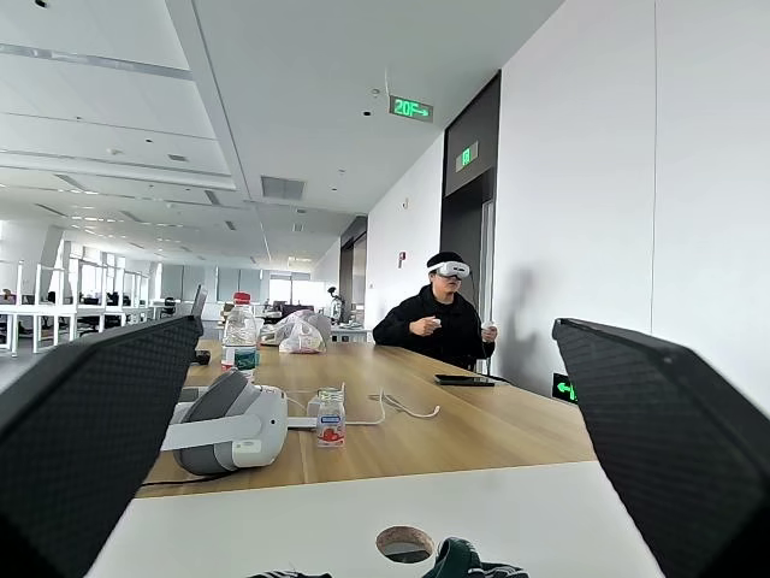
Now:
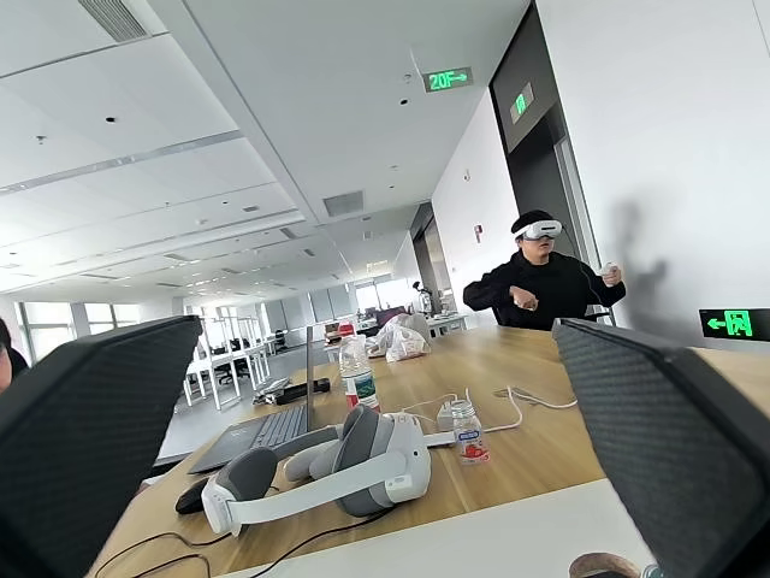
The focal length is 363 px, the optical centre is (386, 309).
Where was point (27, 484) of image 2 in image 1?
on the gripper
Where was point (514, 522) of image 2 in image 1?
[345, 495]
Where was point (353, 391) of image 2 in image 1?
[230, 361]
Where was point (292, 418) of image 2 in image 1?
hidden
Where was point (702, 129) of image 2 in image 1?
[593, 227]
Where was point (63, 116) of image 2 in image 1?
out of view
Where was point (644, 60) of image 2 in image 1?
[567, 157]
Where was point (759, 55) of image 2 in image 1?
[650, 182]
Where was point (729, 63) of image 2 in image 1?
[627, 181]
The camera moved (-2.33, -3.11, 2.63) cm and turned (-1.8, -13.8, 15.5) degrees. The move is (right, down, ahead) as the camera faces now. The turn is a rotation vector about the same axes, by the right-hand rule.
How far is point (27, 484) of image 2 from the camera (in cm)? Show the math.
Match in image 1: it moves with the camera, so can't triangulate
Depth: about 4.5 cm
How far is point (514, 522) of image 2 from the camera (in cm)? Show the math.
Match in image 1: (345, 495)
Lens distortion: small
Corrected for the turn = (345, 495) rotated by (1.8, 13.8, -15.5) degrees = (482, 477)
Shift in y = 477 - 522 = -45 px
Pixels from centre = 477 - 309 = 168 px
Depth = (focal length * move down - pixels from centre * move ahead) / shift = (363 * (-3.11) - 168 * 2.63) / (-45) = (-1128.93 - 441.84) / (-45) = -1570.77 / (-45) = 34.9 cm
